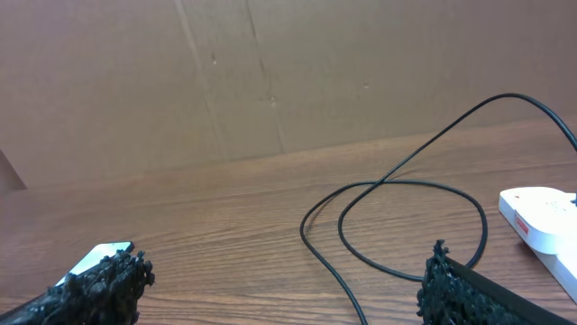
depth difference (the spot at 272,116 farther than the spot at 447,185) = 8.6 in.
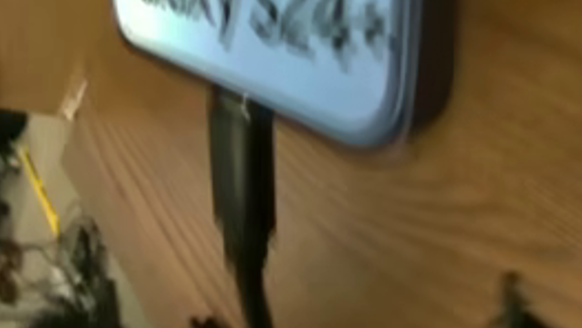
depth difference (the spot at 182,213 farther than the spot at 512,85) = 9.9 in.
